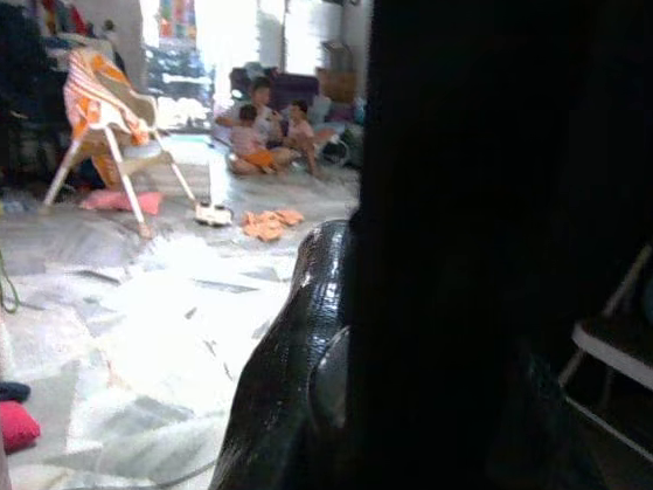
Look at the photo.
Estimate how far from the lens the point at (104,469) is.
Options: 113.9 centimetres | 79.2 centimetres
113.9 centimetres
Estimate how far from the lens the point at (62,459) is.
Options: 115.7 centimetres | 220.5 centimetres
115.7 centimetres
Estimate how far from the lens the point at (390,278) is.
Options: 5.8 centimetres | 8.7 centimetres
5.8 centimetres
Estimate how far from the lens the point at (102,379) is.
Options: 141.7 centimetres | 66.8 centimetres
141.7 centimetres
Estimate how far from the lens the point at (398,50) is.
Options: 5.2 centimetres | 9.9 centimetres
5.2 centimetres
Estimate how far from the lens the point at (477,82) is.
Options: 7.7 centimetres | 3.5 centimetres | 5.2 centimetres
5.2 centimetres
